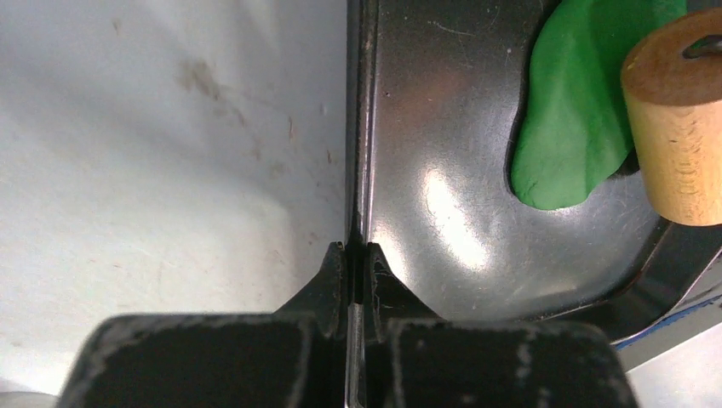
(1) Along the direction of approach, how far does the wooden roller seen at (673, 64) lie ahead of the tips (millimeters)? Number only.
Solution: 33
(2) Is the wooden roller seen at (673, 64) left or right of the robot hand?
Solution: right
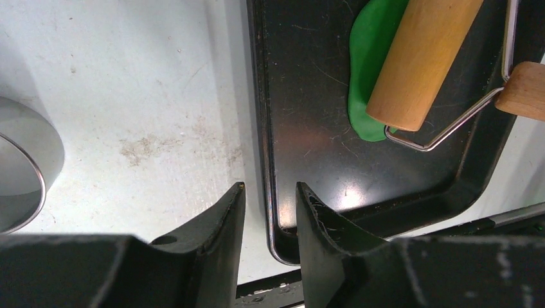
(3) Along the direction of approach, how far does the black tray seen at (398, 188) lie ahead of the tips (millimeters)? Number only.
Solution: 72
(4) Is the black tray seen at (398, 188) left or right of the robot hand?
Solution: right
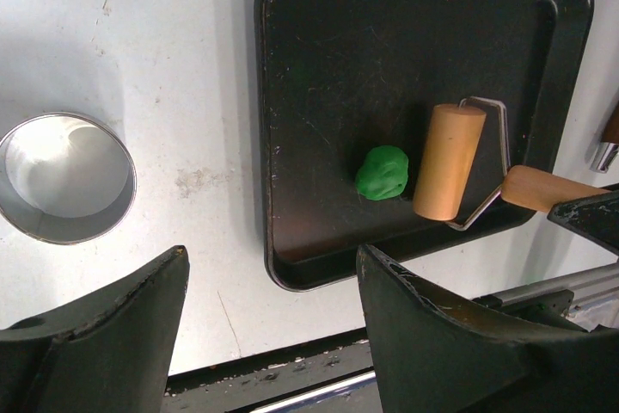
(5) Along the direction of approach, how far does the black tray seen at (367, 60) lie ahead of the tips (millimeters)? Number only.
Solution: 187
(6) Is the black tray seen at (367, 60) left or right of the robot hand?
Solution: right
